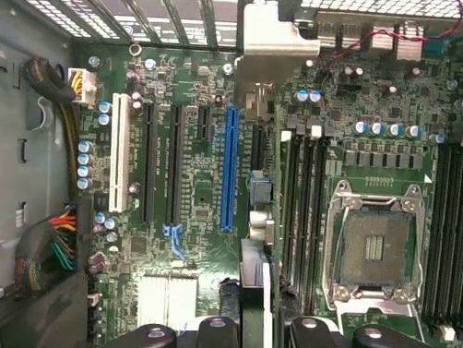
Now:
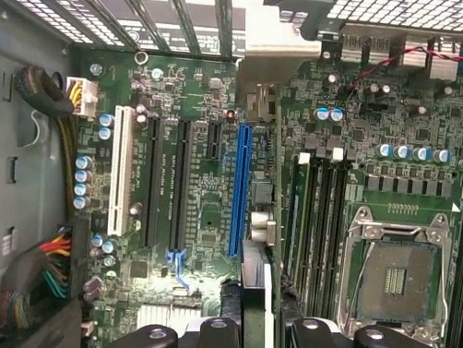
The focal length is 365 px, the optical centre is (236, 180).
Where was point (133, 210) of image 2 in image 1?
[132, 189]
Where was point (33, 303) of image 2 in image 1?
[44, 271]
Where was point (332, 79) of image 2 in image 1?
[309, 64]
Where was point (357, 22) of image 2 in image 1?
[328, 10]
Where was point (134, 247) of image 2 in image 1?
[133, 224]
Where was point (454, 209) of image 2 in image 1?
[426, 180]
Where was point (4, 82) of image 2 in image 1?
[13, 71]
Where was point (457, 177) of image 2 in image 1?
[428, 151]
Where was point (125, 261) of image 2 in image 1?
[126, 237]
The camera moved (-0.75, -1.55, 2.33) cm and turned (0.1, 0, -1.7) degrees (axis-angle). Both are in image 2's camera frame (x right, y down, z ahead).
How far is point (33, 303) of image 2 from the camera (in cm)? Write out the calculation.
In image 1: (44, 271)
Lens distortion: small
Corrected for the turn = (44, 271) rotated by (-0.1, 0, 1.7) degrees = (41, 266)
Parallax in y = 266 - 303 = -37 px
Pixels from centre = 266 - 180 = 86 px
Depth = (focal length · move down - pixels from centre · move ahead) / parallax = (365 · (-1.55) - 86 · 2.33) / (-37) = (-565.75 - 200.38) / (-37) = -766.13 / (-37) = 20.7 cm
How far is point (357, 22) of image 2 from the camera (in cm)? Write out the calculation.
In image 1: (328, 10)
Lens distortion: small
Corrected for the turn = (328, 10) rotated by (-0.1, 0, 1.7) degrees = (333, 14)
Parallax in x = 333 - 357 = -24 px
Pixels from centre = 333 - 236 = 97 px
Depth = (focal length · move right - pixels from centre · move ahead) / parallax = (365 · (-0.75) - 97 · 2.33) / (-24) = (-273.75 - 226.01) / (-24) = -499.76 / (-24) = 20.8 cm
